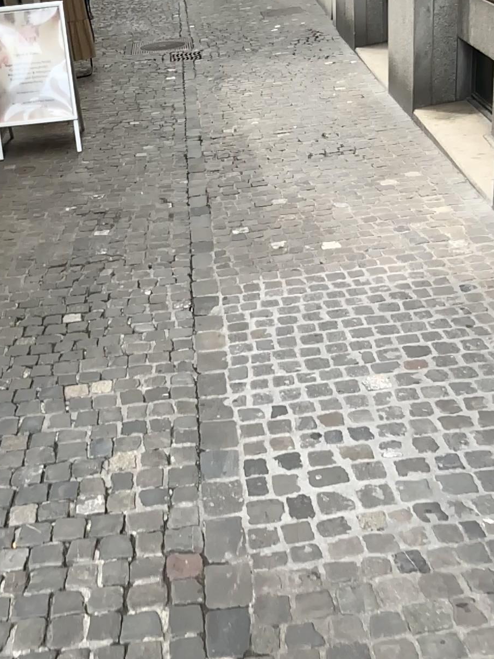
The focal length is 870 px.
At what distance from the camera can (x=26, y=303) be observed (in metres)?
4.11

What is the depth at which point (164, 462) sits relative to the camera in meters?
2.86

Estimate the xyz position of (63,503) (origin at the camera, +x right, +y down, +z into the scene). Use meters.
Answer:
(-0.57, 0.54, 2.69)

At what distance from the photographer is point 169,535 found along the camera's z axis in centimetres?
253

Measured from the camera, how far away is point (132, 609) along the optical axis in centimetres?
227

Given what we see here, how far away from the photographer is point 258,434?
2.97m

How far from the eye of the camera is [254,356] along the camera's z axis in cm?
347

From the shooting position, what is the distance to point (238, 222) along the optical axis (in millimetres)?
4864

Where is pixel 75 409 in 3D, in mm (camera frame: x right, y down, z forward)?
(-636, 297, 3193)

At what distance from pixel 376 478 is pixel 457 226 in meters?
2.24

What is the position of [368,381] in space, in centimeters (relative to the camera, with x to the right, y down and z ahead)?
(45, 19, 323)

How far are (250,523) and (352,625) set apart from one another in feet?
1.58

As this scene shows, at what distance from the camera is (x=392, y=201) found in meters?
4.97

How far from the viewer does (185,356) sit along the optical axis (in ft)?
11.5
